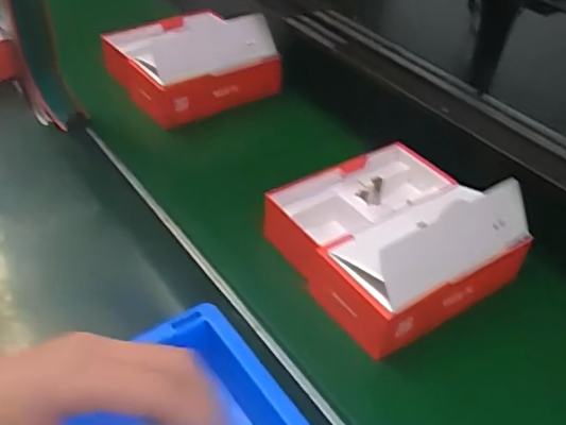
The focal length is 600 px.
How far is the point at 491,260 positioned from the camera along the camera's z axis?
1.680ft

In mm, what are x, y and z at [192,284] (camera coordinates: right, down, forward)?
(-84, 67, 557)

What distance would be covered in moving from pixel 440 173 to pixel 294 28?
1.525 feet

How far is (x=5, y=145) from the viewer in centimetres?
72.1

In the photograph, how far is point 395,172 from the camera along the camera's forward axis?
0.65 meters

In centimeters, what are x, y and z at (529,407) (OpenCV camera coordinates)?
(20.5, 16.2, 49.8)

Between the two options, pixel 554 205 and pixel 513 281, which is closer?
pixel 513 281

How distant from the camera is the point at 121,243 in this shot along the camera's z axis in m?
0.59

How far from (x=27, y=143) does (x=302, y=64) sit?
18.32 inches

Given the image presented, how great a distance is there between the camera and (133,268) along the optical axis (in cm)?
57.5

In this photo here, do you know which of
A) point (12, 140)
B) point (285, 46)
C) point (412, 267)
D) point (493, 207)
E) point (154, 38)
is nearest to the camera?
point (412, 267)

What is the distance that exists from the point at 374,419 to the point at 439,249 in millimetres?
145

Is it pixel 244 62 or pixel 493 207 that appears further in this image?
pixel 244 62

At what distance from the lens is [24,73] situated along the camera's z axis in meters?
0.77

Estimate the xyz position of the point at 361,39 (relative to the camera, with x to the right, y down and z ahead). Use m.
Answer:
(0.128, -0.282, 0.978)

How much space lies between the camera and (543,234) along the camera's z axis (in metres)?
0.60

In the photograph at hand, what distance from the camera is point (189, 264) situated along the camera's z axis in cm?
57.1

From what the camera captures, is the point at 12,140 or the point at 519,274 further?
the point at 12,140

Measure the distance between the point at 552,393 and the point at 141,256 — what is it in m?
0.39

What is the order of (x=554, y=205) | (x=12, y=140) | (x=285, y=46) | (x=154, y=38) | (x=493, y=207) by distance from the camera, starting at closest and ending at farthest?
(x=493, y=207) < (x=554, y=205) < (x=12, y=140) < (x=154, y=38) < (x=285, y=46)

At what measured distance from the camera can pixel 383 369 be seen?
49.6 centimetres

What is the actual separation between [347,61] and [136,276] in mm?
564

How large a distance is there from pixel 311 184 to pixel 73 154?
0.29m
